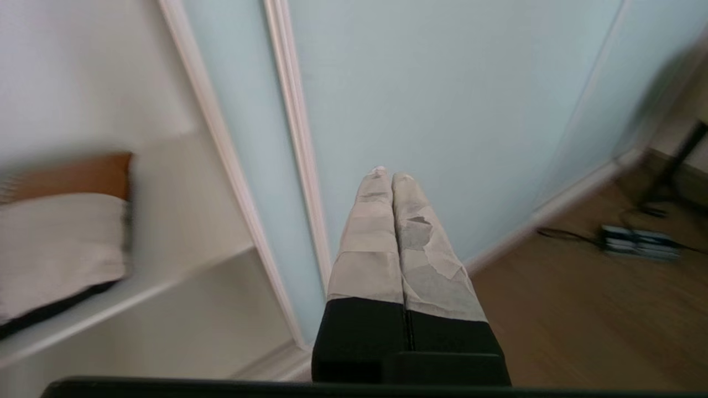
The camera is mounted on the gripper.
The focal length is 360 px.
**Question:** From the camera, how far is the spot at pixel column 356, row 177?
**Answer:** 64.0cm

**Question:** Can you measure the spot at pixel column 484, row 40 to the spot at pixel column 20, row 218?
**Answer:** 85.8cm

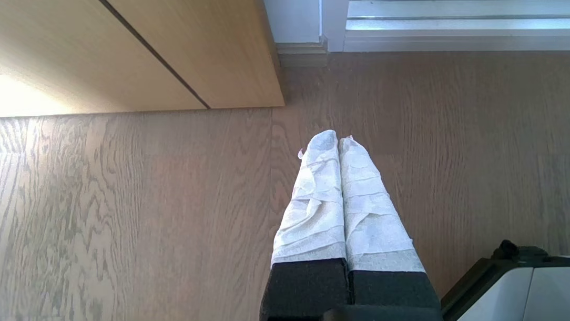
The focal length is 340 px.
**Question:** From the camera, how far is the spot at pixel column 505, row 194?
**Answer:** 63.9cm

**Question:** Can you measure the spot at pixel column 90, row 305 to the spot at pixel column 237, row 296?
**Answer:** 28.0cm

